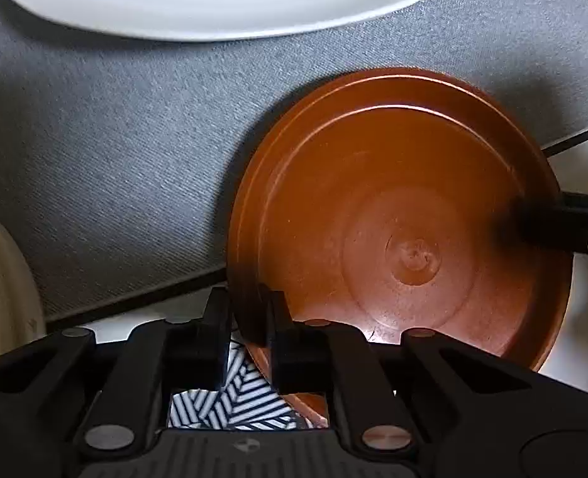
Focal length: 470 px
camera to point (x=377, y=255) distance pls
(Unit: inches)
Approximately 7.0 in.
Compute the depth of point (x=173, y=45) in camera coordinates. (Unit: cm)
It's 16.1 cm away.
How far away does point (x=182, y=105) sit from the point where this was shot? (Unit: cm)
I'd estimate 16.0 cm.
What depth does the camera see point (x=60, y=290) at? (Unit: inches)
Approximately 5.8 in.
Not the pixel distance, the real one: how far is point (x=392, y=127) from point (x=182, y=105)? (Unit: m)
I get 0.082 m.
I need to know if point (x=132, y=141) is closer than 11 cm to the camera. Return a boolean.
false
